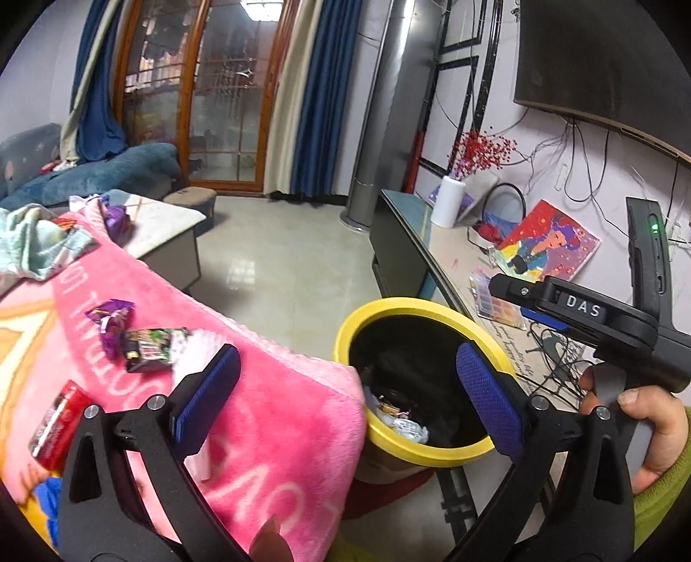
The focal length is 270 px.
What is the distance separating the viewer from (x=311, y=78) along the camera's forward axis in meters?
1.445

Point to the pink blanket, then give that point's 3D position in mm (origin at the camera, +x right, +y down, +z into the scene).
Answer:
(268, 389), at (-65, 96, 204)

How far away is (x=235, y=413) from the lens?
17.8 centimetres

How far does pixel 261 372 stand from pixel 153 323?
0.441 feet

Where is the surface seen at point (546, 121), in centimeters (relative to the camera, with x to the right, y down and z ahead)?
(73.3, -55.8, 63.4)

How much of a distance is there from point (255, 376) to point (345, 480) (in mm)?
117

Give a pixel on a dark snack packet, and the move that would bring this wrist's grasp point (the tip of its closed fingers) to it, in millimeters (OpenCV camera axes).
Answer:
[149,348], offset (-175, 31, 54)

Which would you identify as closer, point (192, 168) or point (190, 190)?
point (190, 190)

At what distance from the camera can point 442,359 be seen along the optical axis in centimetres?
42.3

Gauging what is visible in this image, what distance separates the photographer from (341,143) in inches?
74.09

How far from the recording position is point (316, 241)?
161.5 cm

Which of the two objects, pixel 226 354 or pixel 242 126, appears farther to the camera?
pixel 242 126

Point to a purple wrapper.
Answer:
(111, 322)

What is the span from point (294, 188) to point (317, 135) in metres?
0.437

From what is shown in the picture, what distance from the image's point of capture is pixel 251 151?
79.33 inches

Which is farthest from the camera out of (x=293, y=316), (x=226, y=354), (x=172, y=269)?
(x=293, y=316)

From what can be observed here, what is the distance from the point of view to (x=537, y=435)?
49 mm

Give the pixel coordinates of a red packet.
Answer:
(58, 426)

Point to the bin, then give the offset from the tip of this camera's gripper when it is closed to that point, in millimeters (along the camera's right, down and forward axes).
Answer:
(389, 304), offset (68, 10, 270)

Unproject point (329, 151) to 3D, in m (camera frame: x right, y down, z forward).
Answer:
(-0.114, -0.919, 1.837)

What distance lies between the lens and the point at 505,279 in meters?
0.173

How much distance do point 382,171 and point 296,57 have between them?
1042 mm
